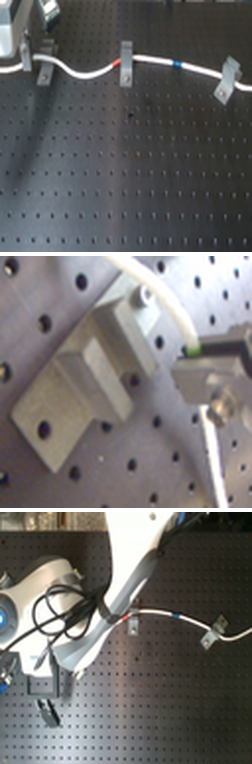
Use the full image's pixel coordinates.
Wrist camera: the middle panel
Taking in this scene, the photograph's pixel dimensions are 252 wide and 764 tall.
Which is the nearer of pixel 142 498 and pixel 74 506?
pixel 74 506

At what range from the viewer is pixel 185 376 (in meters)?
0.129

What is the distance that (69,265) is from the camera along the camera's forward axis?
0.130 meters

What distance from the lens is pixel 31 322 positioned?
12.0 cm

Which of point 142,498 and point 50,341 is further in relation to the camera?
point 142,498

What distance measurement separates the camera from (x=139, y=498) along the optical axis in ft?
0.531

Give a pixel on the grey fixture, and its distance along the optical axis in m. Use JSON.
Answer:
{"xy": [90, 376], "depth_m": 0.112}

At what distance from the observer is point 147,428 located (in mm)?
163

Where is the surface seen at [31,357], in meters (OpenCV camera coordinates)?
(-0.042, -0.008, 0.121)

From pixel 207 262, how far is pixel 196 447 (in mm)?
98

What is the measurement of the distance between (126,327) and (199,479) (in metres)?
0.115

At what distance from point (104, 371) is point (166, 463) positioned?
0.270 ft

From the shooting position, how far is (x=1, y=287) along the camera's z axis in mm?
111

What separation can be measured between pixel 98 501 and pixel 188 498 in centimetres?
7.3

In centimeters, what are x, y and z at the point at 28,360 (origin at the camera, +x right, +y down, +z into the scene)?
(-4.3, -0.7, 12.1)

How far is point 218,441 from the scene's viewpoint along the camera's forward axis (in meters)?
0.206

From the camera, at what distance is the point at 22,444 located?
12.0 centimetres

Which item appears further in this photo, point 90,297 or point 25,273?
point 90,297
